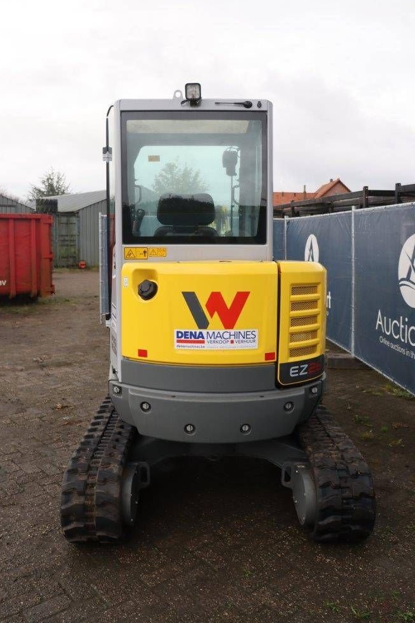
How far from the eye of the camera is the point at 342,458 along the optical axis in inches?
154

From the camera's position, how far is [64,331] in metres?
12.0

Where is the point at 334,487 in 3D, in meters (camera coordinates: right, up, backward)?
(0.82, -1.14, -3.74)

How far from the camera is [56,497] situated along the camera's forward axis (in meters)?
4.57

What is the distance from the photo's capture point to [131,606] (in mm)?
3282

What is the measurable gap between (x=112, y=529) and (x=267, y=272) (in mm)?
1923

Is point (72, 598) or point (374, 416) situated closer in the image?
point (72, 598)

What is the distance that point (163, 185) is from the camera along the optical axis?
165 inches

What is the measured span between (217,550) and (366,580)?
3.14ft

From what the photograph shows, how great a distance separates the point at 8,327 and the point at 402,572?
34.4 ft

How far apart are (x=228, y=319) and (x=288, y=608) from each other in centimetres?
169

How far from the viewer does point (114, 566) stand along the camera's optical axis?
12.0 feet

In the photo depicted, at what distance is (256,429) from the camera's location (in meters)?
3.79

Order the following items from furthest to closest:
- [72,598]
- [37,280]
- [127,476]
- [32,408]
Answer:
[37,280]
[32,408]
[127,476]
[72,598]

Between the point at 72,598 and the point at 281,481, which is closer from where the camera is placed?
the point at 72,598

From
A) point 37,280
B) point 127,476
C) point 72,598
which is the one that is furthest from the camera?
point 37,280

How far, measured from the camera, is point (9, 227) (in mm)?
14814

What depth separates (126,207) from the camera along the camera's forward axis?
13.5ft

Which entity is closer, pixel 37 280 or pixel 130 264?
pixel 130 264

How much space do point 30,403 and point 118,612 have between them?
4.19 meters

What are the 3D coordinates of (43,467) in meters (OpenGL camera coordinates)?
(-1.45, -1.38, -5.14)

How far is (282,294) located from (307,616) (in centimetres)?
186

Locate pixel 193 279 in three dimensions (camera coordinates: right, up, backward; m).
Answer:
(-0.08, 0.20, -3.59)
